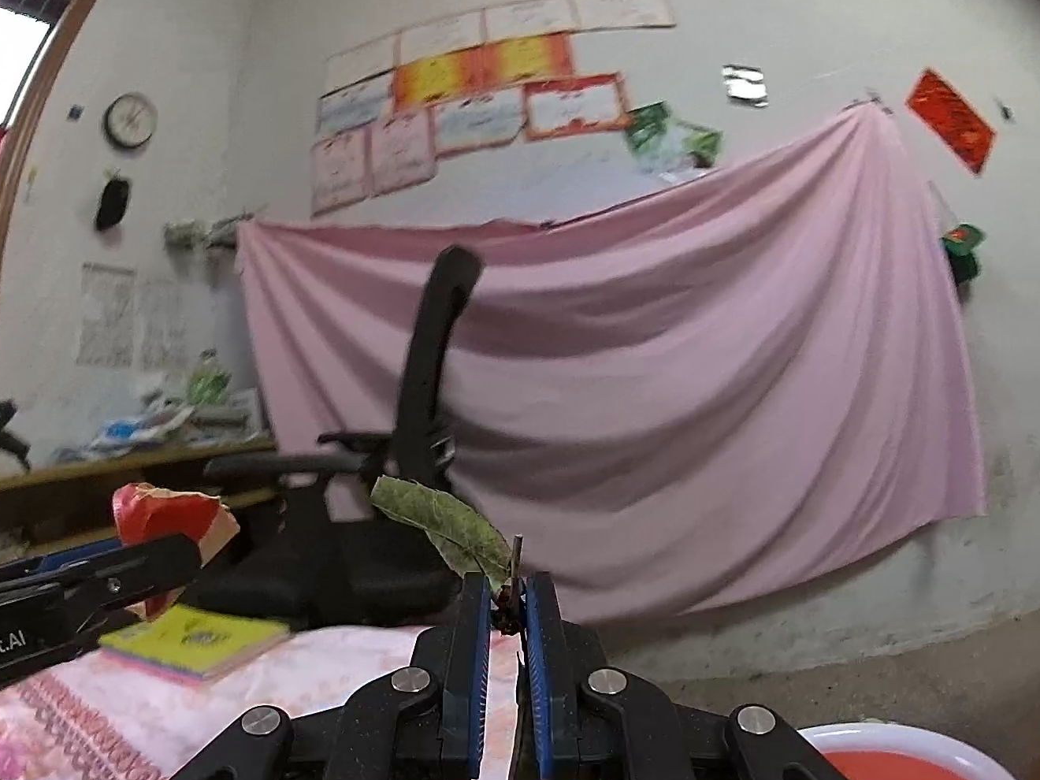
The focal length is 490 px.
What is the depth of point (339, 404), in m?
1.160
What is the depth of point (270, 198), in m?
1.264
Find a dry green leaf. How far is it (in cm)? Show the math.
Location: (442, 521)
Endpoints: (432, 544), (465, 503)
Size in the image = sqrt((465 - 432)**2 + (544 - 503)**2) = 53 px
Physical size ~ 1.5 cm
Distance = focal length * physical size / size in the image = 490 * 1.5 / 53 = 13.9 cm
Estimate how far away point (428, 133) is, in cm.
112.3
